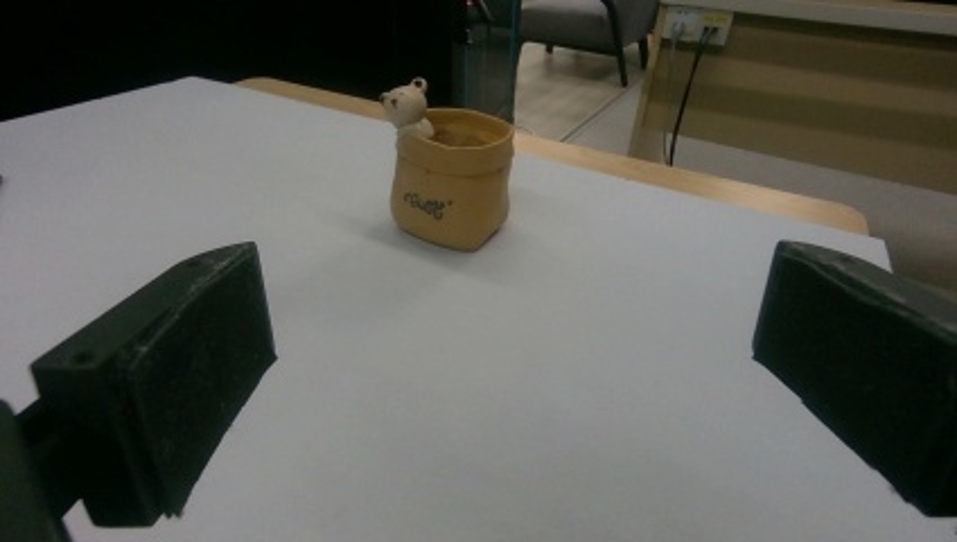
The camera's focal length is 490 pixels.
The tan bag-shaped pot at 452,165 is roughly 75 mm across.
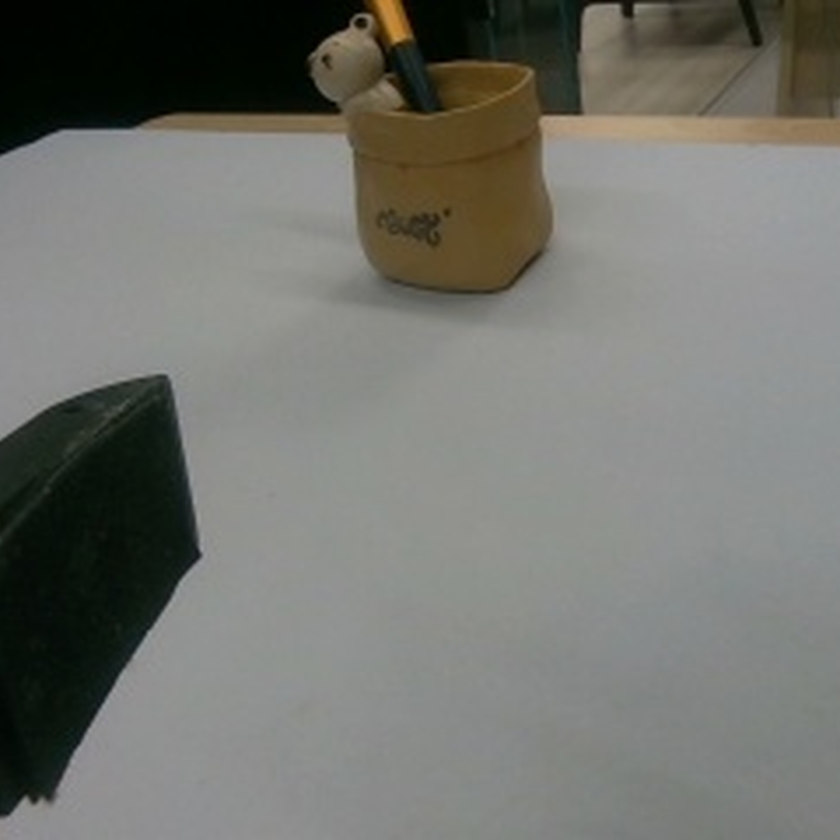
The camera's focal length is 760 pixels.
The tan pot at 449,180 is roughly 75 mm across.
